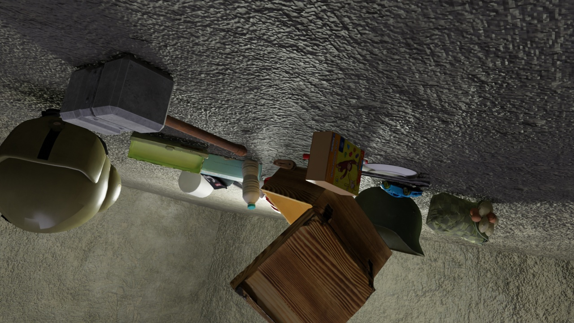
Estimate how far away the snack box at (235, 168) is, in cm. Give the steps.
Edges: (202, 162), (260, 175)
Actual span ≈ 16.3 cm
Span in pixels = √((260 − 202)² + (175 − 162)²) = 59 px
Focal length ≈ 410 px
Distance = focal length × actual span / span in pixels = 410 × 16.3 / 59 = 113.3 cm
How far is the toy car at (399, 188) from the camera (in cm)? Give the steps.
Edges: (380, 185), (422, 194)
Actual span ≈ 10.0 cm
Span in pixels = √((422 − 380)² + (194 − 185)²) = 43 px
Distance = focal length × actual span / span in pixels = 410 × 10.0 / 43 = 95.3 cm
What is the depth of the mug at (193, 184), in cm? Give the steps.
Edges: (178, 178), (213, 190)
Actual span ≈ 13.0 cm
Span in pixels = √((213 − 178)² + (190 − 178)²) = 37 px
Distance = focal length × actual span / span in pixels = 410 × 13.0 / 37 = 144.1 cm
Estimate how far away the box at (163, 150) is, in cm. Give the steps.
Edges: (129, 139), (207, 157)
Actual span ≈ 19.8 cm
Span in pixels = √((207 − 129)² + (157 − 139)²) = 80 px
Distance = focal length × actual span / span in pixels = 410 × 19.8 / 80 = 101.5 cm
